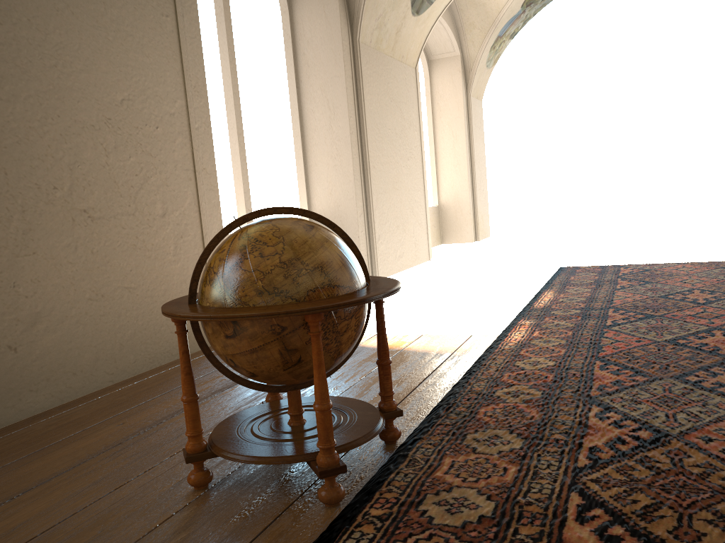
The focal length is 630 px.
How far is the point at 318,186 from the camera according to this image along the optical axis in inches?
434

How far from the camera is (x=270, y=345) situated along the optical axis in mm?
3016

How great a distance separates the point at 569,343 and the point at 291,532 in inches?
141

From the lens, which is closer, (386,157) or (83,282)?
(83,282)

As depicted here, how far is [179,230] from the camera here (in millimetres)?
6500

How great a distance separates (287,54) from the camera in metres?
10.8

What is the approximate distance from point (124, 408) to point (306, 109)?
23.8 feet

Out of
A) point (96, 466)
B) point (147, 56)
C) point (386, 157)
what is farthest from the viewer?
point (386, 157)

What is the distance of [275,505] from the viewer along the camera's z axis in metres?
3.05

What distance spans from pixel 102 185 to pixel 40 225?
75cm

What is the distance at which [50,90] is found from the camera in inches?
201

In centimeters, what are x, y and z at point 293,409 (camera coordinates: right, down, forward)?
(-38, 69, 346)

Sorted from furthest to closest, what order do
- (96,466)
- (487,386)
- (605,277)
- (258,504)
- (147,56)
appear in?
1. (605,277)
2. (147,56)
3. (487,386)
4. (96,466)
5. (258,504)

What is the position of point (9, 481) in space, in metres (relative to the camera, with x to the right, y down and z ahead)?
(-2.05, 1.15, 3.65)

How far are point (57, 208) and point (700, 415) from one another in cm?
492

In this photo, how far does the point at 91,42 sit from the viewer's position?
5.52 metres

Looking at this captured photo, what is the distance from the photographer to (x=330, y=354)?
125 inches

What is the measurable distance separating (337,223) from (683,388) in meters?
7.51

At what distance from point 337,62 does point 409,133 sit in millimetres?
2991

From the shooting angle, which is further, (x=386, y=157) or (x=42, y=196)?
(x=386, y=157)

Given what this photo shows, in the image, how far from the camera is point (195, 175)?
6.75 metres

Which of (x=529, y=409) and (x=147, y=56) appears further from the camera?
(x=147, y=56)

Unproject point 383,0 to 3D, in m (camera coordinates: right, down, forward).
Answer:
(0.37, -5.02, 11.09)
